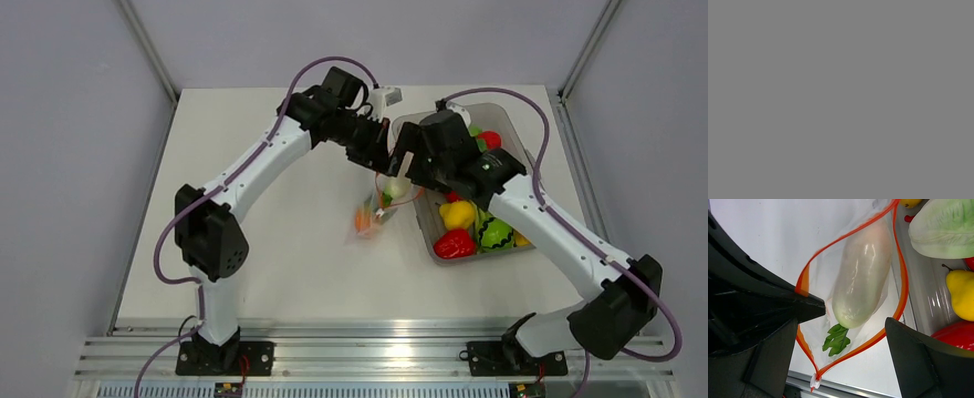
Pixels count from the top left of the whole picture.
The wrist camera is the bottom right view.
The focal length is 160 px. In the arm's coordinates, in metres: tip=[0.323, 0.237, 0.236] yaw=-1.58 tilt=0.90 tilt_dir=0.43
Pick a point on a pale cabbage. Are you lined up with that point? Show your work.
Pale cabbage: at (945, 228)
Spot straight below the gripper: (856, 315)
Offset right in the picture ≈ 0.086 m
Offset up in the picture ≈ 0.103 m
Picture right, in the arm's axes = (cos(yaw), sin(yaw)) = (cos(-1.58), sin(-1.58)) = (-0.009, -1.000)
Picture up, in the arm's axes = (-sin(yaw), cos(yaw)) = (1.000, -0.009)
Move = offset right · picture right + offset up · picture up = 0.086 · (-0.009, -1.000) + 0.103 · (1.000, -0.009) = (0.102, -0.087) m
Target = tip + move = (0.323, 0.237) + (0.102, -0.087) = (0.425, 0.150) m
Length of the move = √(0.102² + (-0.087)²) = 0.134 m
Lined up (within 0.02 m)? 0.134 ≥ 0.02, so no
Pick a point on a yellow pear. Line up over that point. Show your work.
Yellow pear: at (961, 298)
Spot straight below the gripper: (856, 315)
Offset right in the picture ≈ 0.115 m
Offset up in the picture ≈ 0.013 m
Picture right, in the arm's axes = (cos(yaw), sin(yaw)) = (cos(-1.58), sin(-1.58)) = (-0.009, -1.000)
Picture up, in the arm's axes = (-sin(yaw), cos(yaw)) = (1.000, -0.009)
Move = offset right · picture right + offset up · picture up = 0.115 · (-0.009, -1.000) + 0.013 · (1.000, -0.009) = (0.012, -0.115) m
Target = tip + move = (0.323, 0.237) + (0.012, -0.115) = (0.335, 0.122) m
Length of the move = √(0.012² + (-0.115)²) = 0.116 m
Lined up before moving (within 0.02 m)? 0.116 ≥ 0.02, so no
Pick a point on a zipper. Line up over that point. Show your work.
Zipper: at (903, 282)
Spot straight below the gripper: (856, 315)
Offset right in the picture ≈ 0.025 m
Offset up in the picture ≈ 0.040 m
Picture right, in the arm's axes = (cos(yaw), sin(yaw)) = (cos(-1.58), sin(-1.58)) = (-0.009, -1.000)
Picture up, in the arm's axes = (-sin(yaw), cos(yaw)) = (1.000, -0.009)
Move = offset right · picture right + offset up · picture up = 0.025 · (-0.009, -1.000) + 0.040 · (1.000, -0.009) = (0.040, -0.025) m
Target = tip + move = (0.323, 0.237) + (0.040, -0.025) = (0.363, 0.212) m
Length of the move = √(0.040² + (-0.025)²) = 0.047 m
Lined up before moving (within 0.02 m)? 0.047 ≥ 0.02, so no
